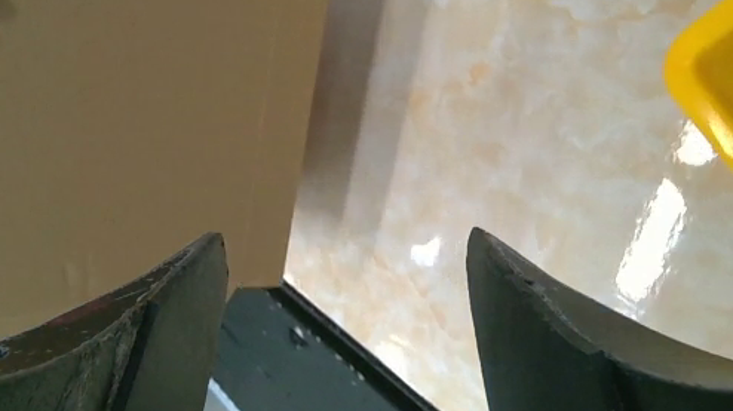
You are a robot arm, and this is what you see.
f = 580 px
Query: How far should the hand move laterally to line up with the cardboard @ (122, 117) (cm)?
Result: Roughly 10.6 cm to the left for the cardboard.
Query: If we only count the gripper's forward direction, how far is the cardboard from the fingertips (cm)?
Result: Around 10.7 cm forward.
